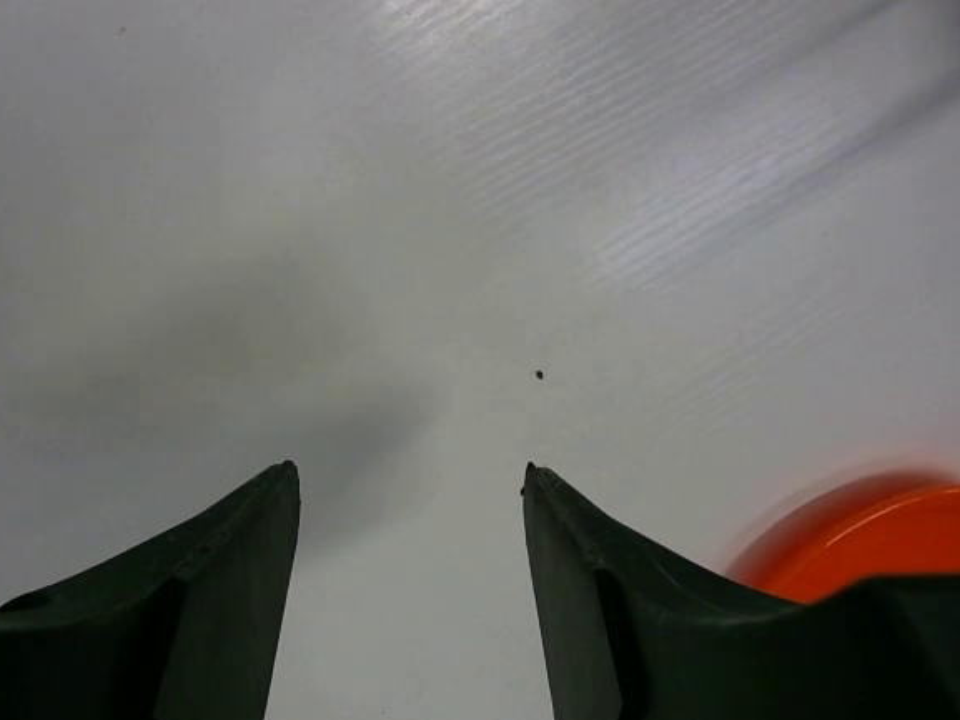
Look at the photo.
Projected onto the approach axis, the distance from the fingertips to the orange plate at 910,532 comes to 2 in.
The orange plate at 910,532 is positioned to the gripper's right.
